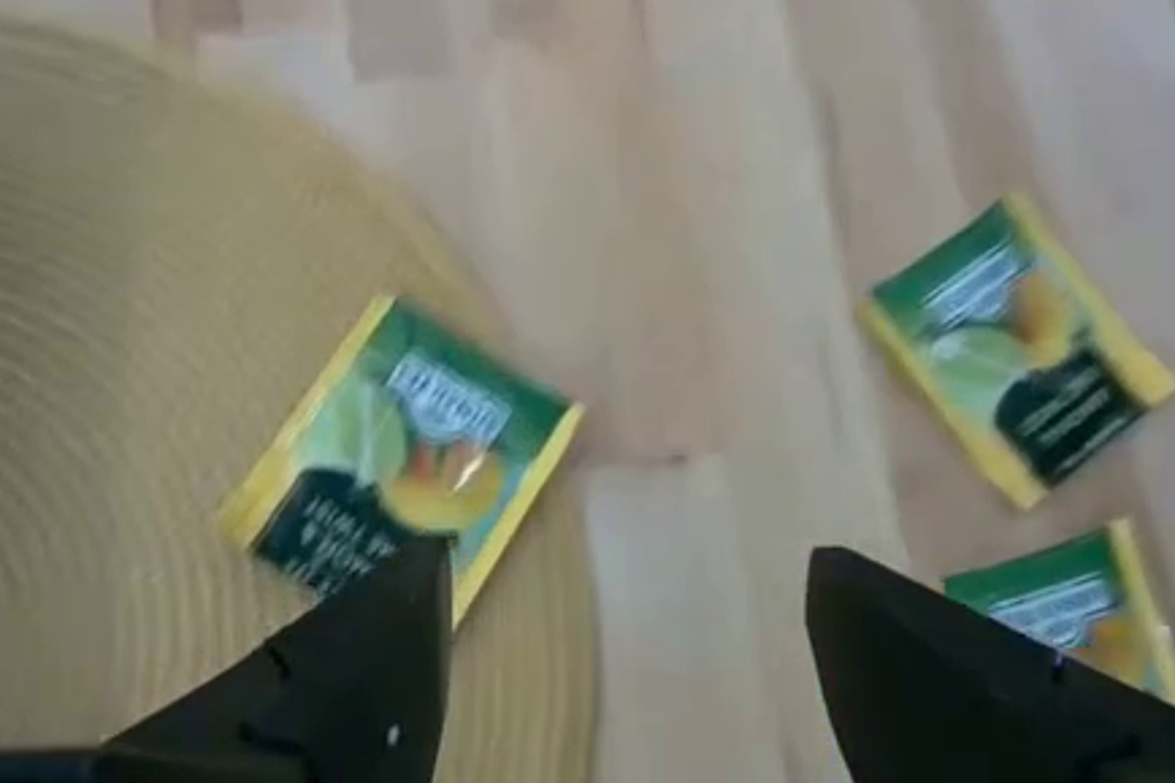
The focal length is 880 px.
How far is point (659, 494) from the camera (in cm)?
23.8
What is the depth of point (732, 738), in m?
0.227
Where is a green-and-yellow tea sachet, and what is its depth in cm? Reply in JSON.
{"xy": [1038, 377], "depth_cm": 25.1}
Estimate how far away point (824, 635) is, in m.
0.101
